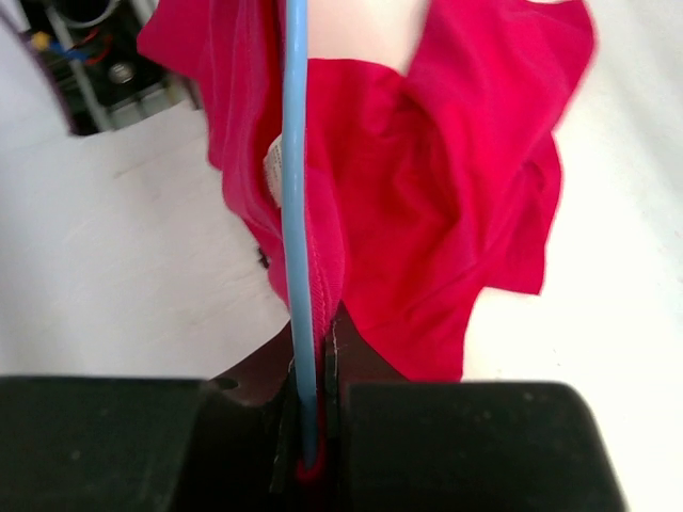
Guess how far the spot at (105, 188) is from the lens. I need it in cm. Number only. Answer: 38.6
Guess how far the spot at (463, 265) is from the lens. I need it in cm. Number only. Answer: 31.9
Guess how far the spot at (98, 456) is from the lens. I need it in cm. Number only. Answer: 3.0
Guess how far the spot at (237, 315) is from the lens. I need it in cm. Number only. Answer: 37.6
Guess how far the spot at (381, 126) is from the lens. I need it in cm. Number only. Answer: 34.7
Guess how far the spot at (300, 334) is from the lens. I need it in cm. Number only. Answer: 9.5
